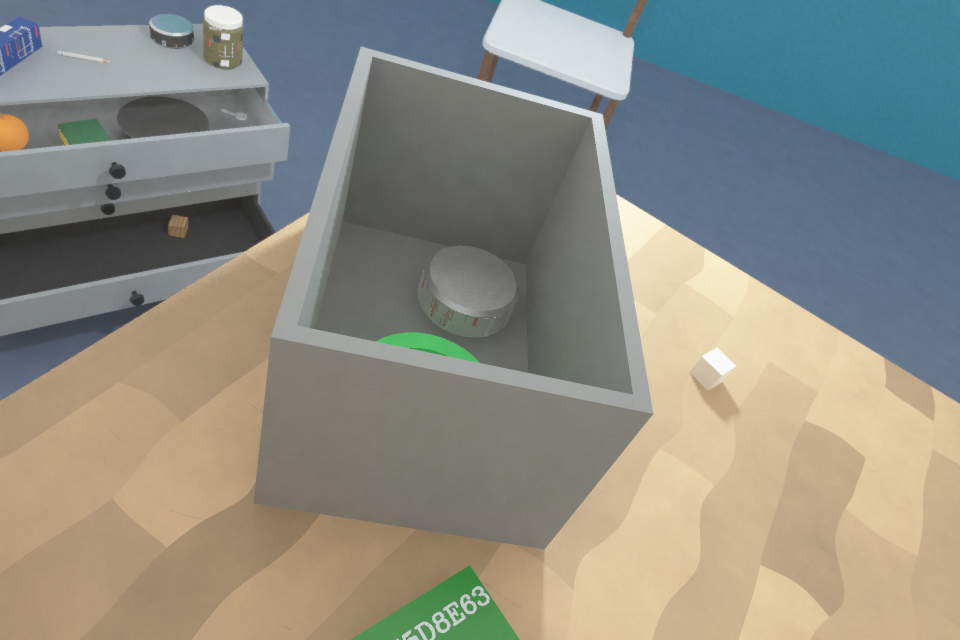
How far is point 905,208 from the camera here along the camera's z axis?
10.022 feet

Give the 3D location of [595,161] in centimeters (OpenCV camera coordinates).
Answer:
(8.8, -12.0, 53.7)

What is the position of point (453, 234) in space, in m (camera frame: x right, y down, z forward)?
(-0.025, -0.080, 0.665)

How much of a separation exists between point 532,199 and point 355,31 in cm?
239.3

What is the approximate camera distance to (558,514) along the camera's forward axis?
1.503 feet

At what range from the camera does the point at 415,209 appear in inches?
25.38

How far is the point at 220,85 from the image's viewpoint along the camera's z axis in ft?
4.73

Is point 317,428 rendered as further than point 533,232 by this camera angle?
No

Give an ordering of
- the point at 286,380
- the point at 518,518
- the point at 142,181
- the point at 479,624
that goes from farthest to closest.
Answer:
the point at 142,181 > the point at 518,518 > the point at 479,624 > the point at 286,380

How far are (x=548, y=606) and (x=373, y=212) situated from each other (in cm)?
36.9

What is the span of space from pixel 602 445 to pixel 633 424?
0.083ft

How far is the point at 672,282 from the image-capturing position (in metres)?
0.74

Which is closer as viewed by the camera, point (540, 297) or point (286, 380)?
point (286, 380)

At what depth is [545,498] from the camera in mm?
444

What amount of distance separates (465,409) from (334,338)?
0.262ft

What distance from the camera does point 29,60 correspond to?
1.32m

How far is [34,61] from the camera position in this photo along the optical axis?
4.356 ft
